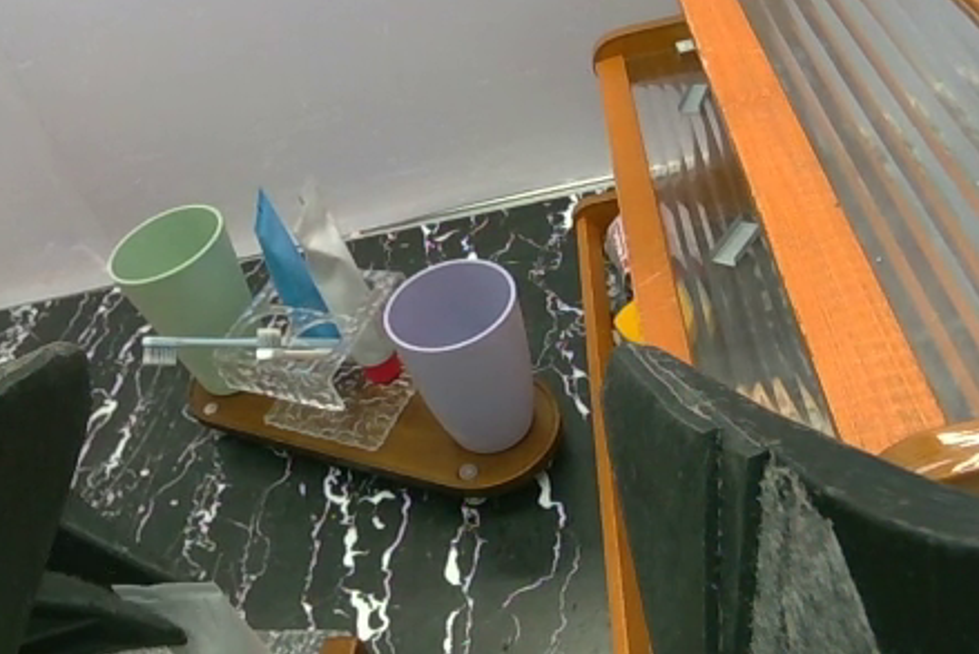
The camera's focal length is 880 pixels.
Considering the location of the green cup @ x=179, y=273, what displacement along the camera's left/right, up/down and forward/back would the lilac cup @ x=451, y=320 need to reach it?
0.178m to the left, then 0.028m up, then 0.045m forward

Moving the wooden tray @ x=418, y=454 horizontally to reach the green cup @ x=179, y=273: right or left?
left

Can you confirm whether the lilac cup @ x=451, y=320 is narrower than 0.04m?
no

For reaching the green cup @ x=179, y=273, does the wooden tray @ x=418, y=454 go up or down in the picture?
up

